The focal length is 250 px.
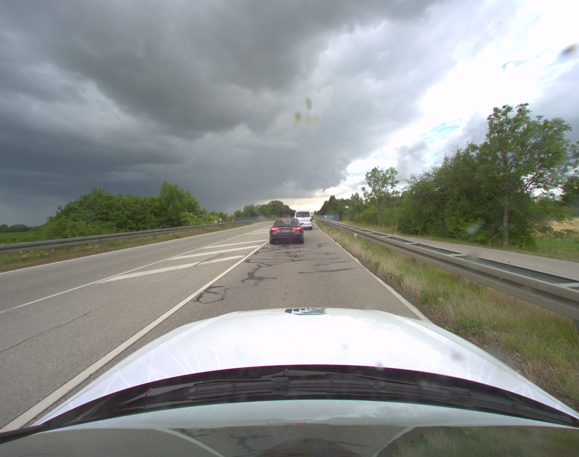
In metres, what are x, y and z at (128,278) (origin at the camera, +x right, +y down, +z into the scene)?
(-4.06, 1.24, 6.61)

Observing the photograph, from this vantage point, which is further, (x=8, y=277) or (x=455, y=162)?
(x=455, y=162)

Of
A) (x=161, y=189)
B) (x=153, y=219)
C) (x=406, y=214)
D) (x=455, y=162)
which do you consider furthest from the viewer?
(x=161, y=189)

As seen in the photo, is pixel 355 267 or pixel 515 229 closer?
pixel 355 267

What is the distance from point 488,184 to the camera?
10.6 meters

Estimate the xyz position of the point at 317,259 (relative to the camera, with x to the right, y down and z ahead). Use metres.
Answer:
(0.99, 1.04, 8.65)

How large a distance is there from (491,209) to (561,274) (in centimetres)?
722

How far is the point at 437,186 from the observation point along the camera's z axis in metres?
13.8

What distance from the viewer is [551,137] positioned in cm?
837

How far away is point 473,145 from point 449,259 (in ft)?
29.9

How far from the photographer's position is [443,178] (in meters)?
13.8

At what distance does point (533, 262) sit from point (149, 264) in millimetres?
11785

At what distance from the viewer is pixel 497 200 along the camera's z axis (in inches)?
431

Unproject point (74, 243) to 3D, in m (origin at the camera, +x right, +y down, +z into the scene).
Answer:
(-8.99, 0.59, 11.01)

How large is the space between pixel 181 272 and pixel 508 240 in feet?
44.7

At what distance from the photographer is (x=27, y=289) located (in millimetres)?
5853

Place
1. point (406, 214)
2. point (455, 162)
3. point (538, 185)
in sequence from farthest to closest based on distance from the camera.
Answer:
point (406, 214) > point (455, 162) > point (538, 185)

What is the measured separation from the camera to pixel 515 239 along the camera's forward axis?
1153cm

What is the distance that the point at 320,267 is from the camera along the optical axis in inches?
287

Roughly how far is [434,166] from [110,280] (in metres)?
16.0

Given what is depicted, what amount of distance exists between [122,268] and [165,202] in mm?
18826

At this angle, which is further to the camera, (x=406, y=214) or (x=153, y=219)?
(x=153, y=219)

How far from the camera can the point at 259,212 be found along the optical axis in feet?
240
